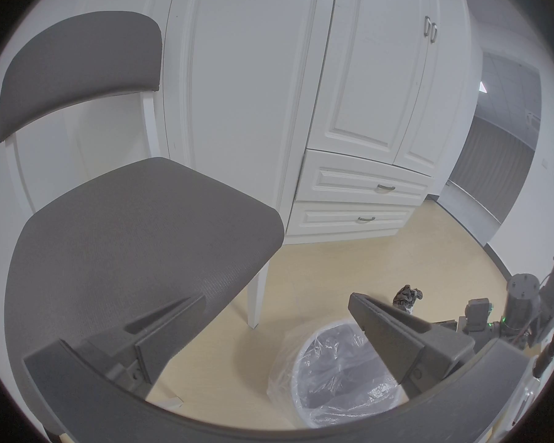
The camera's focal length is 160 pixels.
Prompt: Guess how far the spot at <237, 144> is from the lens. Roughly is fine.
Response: 0.40 metres.

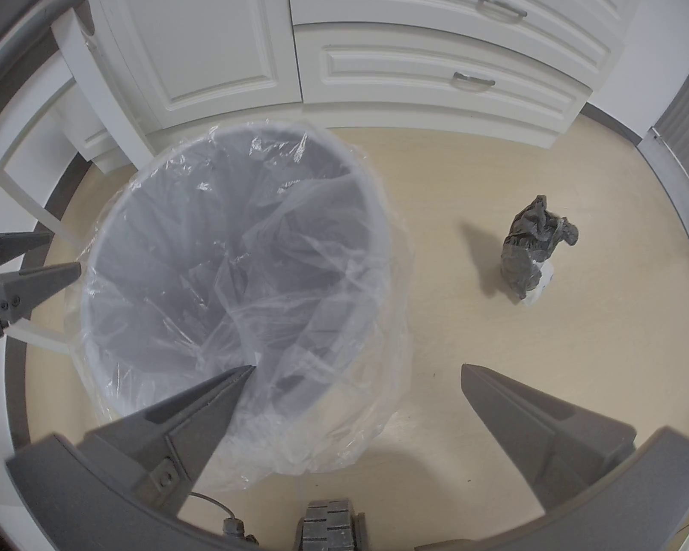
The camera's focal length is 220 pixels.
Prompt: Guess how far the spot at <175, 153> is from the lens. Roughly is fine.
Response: 0.14 metres.

